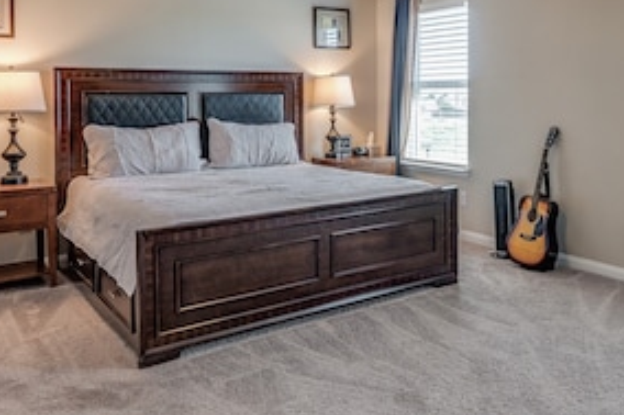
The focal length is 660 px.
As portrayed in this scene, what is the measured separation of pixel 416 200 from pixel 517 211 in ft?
3.77

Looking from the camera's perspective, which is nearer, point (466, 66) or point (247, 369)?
point (247, 369)

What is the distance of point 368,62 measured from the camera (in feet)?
21.1

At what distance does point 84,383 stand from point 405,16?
3983 mm

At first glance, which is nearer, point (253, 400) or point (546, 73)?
point (253, 400)

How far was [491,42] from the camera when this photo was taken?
5067 millimetres

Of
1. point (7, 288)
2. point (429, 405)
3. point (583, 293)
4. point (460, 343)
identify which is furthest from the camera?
point (7, 288)

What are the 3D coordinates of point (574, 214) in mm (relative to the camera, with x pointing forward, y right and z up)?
(4562, 1900, -55)

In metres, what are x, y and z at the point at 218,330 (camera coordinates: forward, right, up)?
(3.62, -0.44, -0.60)

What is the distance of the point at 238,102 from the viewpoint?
5.66m

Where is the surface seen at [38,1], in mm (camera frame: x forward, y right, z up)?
(4994, -1937, 1518)

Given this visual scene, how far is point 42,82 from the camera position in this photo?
5065 millimetres

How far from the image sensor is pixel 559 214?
15.3ft

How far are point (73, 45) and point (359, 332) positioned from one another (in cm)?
313

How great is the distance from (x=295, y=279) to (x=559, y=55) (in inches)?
97.8

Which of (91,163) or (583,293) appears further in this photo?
(91,163)

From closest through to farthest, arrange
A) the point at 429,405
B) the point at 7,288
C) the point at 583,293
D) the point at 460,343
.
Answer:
the point at 429,405 < the point at 460,343 < the point at 583,293 < the point at 7,288

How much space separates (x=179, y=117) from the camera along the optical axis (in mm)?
5440

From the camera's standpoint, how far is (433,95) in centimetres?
581

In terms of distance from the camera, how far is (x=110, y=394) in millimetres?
3160

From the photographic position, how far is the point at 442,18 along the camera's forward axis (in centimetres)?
557

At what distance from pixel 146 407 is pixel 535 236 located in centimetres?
277

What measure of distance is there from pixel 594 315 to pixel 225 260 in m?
2.07
